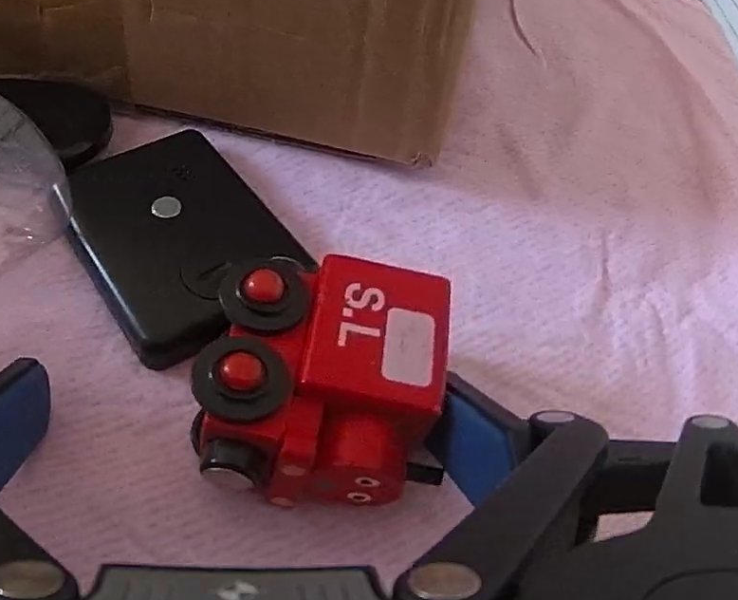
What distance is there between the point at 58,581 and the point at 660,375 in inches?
6.55

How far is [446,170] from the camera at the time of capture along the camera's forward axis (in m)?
0.22

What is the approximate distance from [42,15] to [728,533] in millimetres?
214

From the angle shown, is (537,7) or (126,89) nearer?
(126,89)

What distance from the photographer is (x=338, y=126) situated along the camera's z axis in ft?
0.65

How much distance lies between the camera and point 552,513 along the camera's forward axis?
7.5 cm

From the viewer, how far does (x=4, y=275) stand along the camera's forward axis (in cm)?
16.7

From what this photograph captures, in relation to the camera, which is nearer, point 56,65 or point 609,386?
point 609,386

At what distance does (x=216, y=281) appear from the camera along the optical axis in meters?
0.17

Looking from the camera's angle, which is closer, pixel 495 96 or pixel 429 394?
pixel 429 394

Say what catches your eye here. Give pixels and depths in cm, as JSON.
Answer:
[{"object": "red toy train", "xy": [338, 386], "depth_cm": 13.1}, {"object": "black card-like case", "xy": [186, 253], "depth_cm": 17.3}]

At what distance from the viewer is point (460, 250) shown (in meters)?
0.20

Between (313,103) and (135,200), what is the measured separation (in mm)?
58

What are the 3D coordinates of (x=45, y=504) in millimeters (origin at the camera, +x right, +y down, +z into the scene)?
(-66, 45, 134)

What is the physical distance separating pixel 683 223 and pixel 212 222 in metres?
0.15

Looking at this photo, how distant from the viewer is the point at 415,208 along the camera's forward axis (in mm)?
207

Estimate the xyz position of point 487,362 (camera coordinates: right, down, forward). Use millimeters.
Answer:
(30, 16, 178)

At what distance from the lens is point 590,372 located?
181mm
